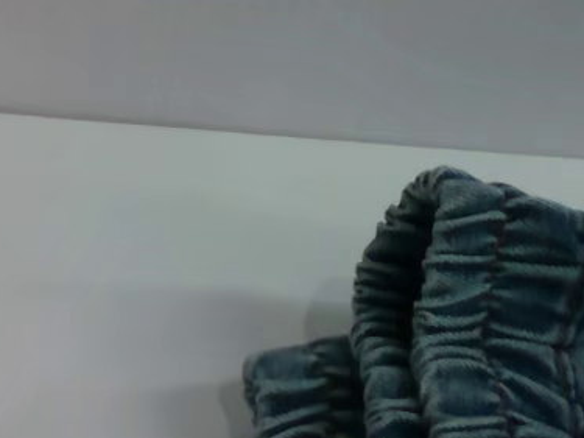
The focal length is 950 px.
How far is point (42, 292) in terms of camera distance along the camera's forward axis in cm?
25.7

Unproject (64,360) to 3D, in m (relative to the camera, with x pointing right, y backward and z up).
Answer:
(-0.058, -0.242, -0.037)

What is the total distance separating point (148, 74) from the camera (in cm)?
31.3

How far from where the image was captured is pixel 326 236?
0.300 m

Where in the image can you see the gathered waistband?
(472, 371)

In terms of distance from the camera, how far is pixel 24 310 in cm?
25.0

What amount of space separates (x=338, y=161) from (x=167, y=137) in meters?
0.060

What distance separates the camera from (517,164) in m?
0.356

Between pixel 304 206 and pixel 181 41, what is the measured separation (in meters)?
0.067

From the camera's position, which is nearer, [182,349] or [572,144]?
[182,349]

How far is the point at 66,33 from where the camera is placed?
0.296 metres

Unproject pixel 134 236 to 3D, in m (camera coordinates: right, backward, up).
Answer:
(-0.047, -0.281, -0.005)

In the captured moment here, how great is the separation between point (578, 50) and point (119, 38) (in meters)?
0.161

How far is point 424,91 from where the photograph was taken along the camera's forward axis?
342 mm

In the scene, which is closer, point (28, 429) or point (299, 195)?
point (28, 429)

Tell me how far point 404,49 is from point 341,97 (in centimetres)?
2.7

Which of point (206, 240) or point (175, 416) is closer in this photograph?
point (175, 416)

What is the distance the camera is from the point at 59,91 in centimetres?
31.1
